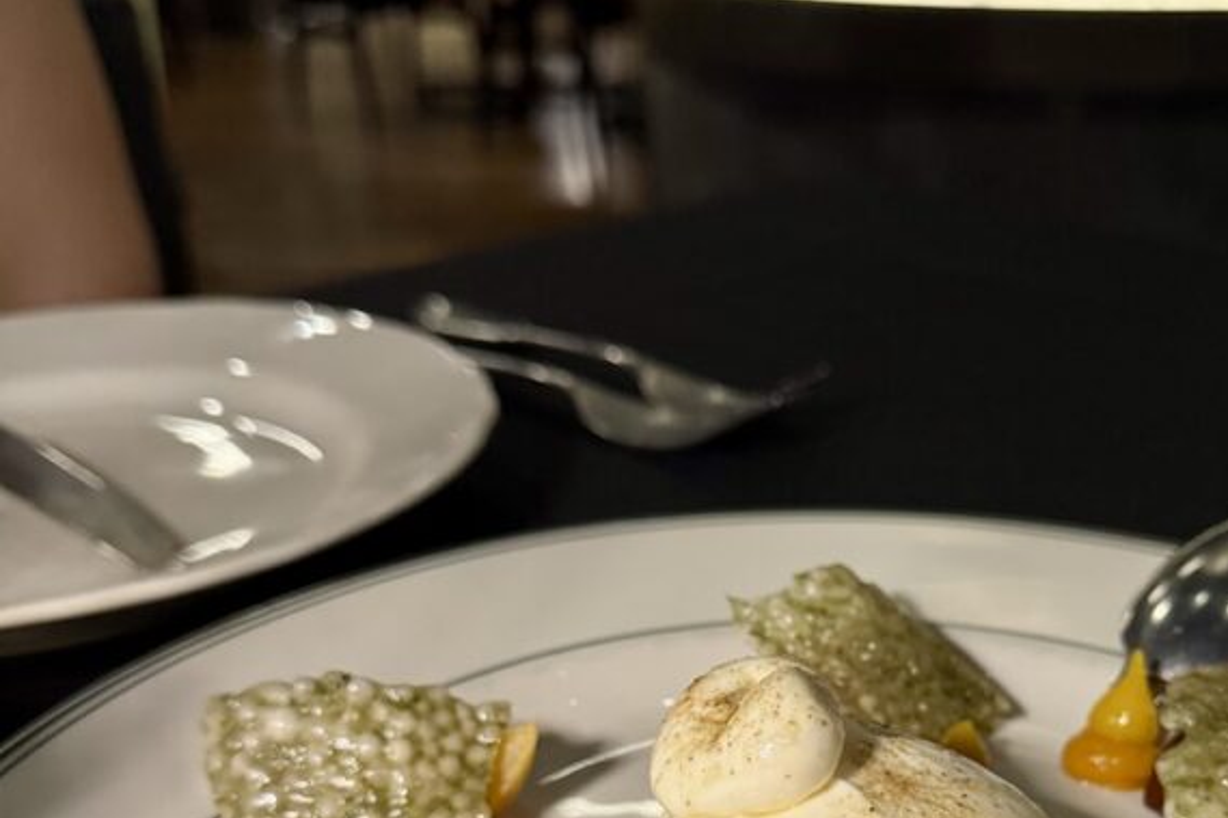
the silver fork seen at column 605, row 406 grasp width: 0.9 inches.
the silver fork seen at column 605, row 406 depth estimate: 21.4 inches.
